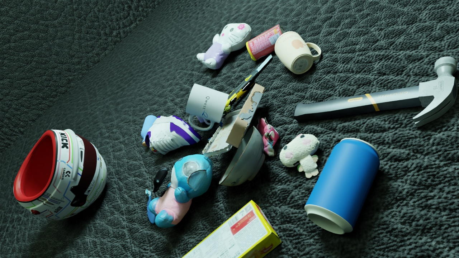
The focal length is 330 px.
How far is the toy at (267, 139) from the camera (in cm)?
76.1
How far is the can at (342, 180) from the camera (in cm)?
54.2
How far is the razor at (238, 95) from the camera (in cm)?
97.1
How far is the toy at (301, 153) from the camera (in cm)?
67.2
